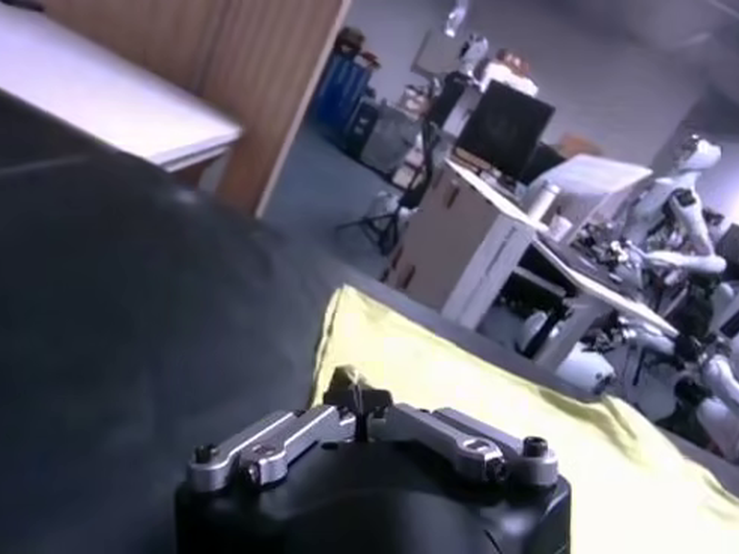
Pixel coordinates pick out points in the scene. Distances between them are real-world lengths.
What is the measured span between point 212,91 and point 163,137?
591 mm

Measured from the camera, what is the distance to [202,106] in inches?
43.57

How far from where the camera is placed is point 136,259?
41.9 centimetres

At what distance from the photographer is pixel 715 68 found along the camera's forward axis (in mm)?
5615

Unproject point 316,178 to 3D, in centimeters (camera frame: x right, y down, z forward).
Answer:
(-47.9, -88.1, 441.4)

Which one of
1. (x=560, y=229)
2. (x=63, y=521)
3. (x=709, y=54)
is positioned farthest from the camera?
(x=709, y=54)

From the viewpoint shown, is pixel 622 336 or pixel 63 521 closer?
pixel 63 521

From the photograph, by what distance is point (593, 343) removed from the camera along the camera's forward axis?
2344 mm

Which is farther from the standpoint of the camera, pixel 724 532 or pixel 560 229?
pixel 560 229

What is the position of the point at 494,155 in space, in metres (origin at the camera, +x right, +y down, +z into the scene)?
(0.556, -0.544, 2.263)

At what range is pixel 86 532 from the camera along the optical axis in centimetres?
21.2

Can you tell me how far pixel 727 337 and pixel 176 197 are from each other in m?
2.14

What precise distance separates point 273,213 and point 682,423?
240.5cm

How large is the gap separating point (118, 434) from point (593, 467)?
44.1cm

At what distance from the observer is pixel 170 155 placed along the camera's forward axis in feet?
2.47

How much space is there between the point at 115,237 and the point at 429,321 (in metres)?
0.37

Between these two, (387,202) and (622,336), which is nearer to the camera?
(622,336)

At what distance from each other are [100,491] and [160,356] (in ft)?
0.37

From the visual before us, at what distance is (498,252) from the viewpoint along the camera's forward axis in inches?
50.21

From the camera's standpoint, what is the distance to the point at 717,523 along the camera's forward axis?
1.728 feet

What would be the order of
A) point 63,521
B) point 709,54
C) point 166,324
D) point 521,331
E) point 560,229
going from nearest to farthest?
point 63,521, point 166,324, point 560,229, point 521,331, point 709,54

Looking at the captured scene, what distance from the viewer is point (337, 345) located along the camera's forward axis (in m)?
0.46

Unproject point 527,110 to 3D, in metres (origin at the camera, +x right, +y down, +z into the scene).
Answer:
(0.685, -0.725, 2.203)
